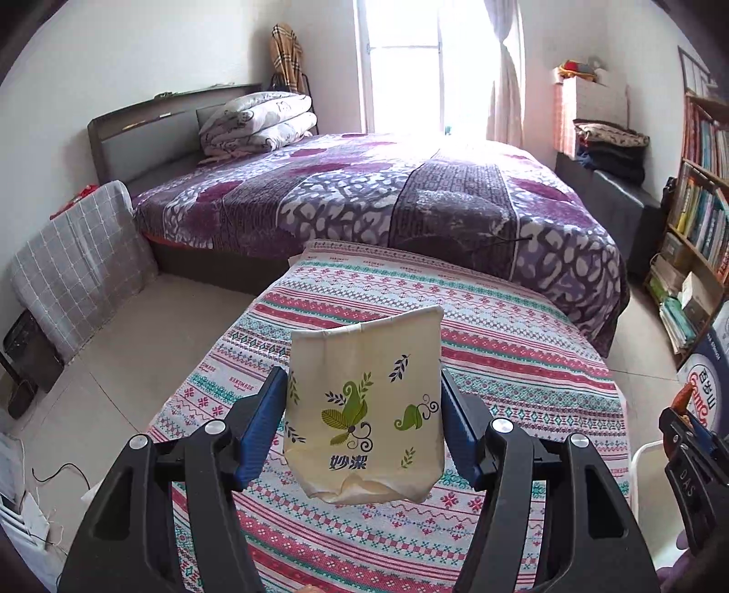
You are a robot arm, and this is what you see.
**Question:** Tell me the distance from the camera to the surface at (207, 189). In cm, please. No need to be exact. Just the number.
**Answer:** 86

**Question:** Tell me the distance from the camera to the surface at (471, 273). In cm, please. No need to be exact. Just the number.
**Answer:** 49

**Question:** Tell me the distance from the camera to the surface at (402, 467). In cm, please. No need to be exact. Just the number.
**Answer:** 9

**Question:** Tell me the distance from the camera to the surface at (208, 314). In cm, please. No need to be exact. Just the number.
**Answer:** 86

